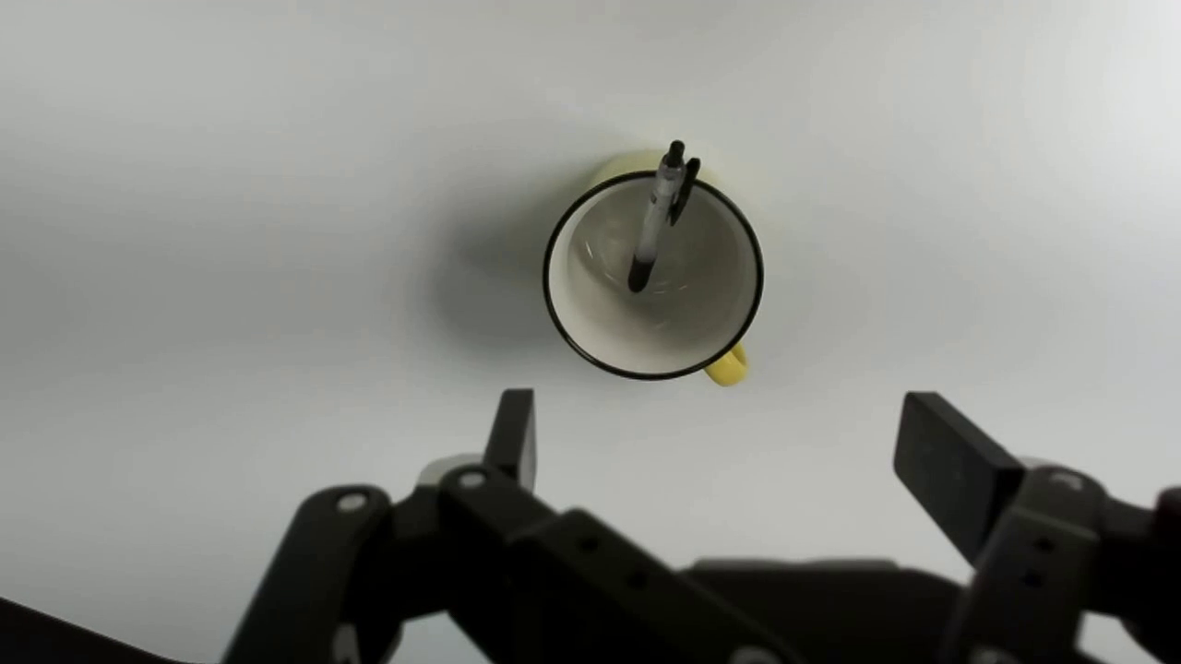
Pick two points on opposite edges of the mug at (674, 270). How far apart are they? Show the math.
True size ≈ 9.3 cm
Edge pixels: (547, 246), (762, 287)
Size in the image = √((762 - 547)² + (287 - 246)²) = 219 px
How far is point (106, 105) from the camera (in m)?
0.365
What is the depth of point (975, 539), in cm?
13.0
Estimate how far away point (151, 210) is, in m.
0.391
